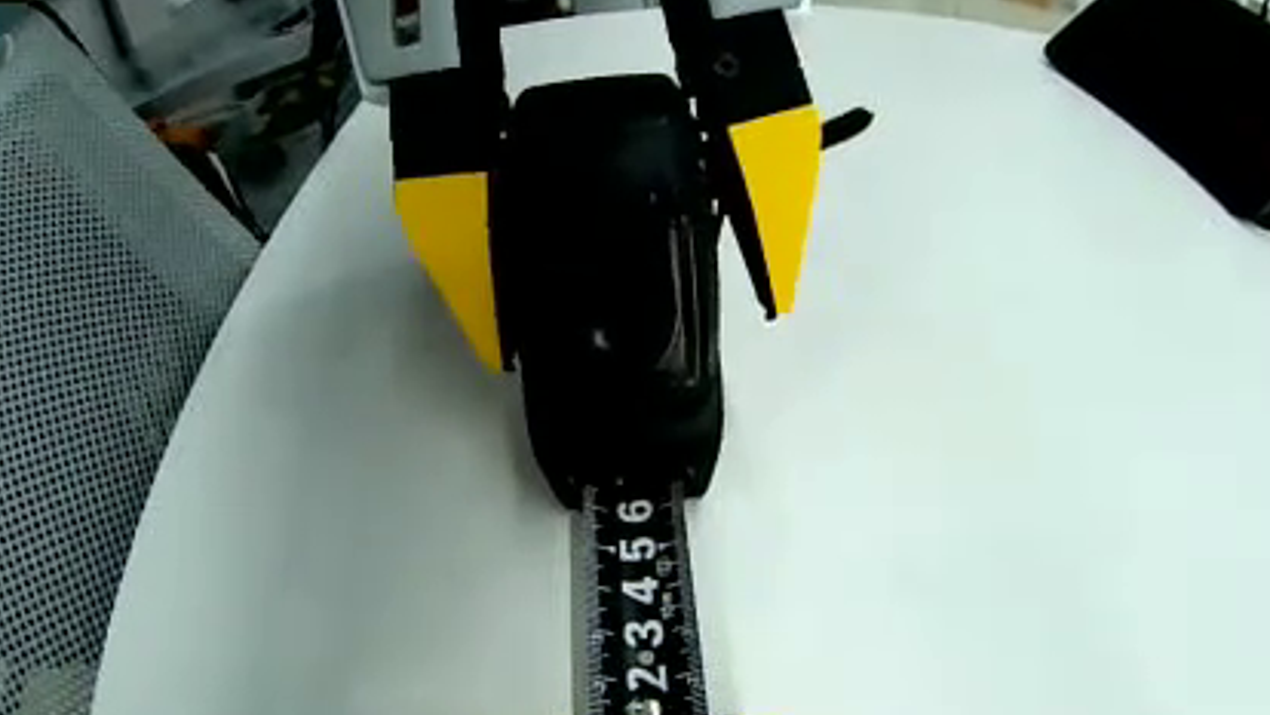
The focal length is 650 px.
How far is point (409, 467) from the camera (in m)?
0.176
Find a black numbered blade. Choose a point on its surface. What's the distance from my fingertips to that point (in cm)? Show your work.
Where the fingertips would meet: at (672, 699), depth: about 12.5 cm
Black numbered blade: at (642, 636), depth: about 12.9 cm
Ahead = object depth - fingertip depth = 12.9 - 12.5 = 0.4 cm
Right of the fingertips: about -0.6 cm
Down from the fingertips: about -1.3 cm
Total distance = sqrt(ahead^2 + right^2 + down^2) = sqrt(0.4^2 + (-0.6)^2 + (-1.3)^2) = 1.5 cm
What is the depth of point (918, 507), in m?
0.159
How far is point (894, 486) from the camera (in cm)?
16.4
